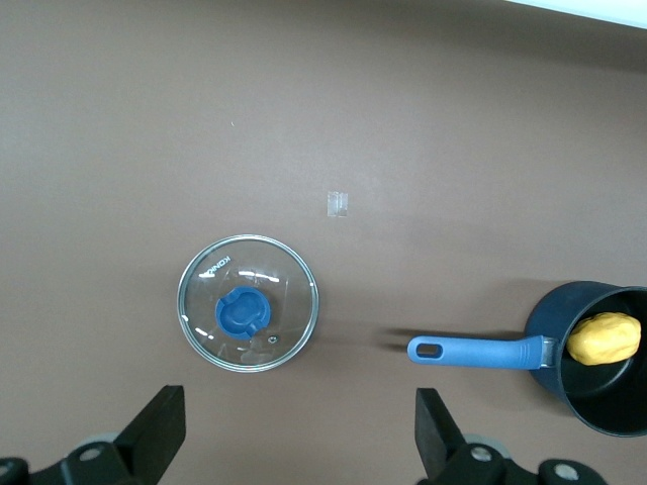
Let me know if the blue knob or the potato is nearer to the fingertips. The blue knob.
